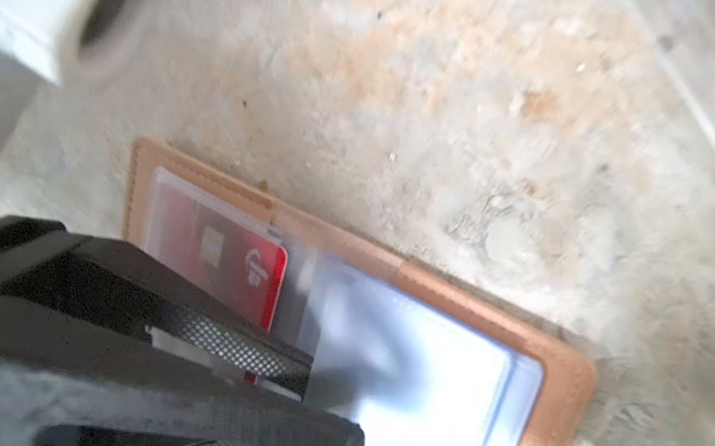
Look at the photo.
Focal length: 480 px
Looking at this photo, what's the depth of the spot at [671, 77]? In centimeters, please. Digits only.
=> 10
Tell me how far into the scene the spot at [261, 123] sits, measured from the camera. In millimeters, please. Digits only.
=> 160
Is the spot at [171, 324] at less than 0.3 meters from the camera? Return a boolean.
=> True
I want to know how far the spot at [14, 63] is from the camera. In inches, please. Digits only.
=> 4
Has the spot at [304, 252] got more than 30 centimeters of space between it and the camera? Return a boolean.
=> False
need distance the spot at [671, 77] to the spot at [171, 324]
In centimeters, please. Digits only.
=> 13
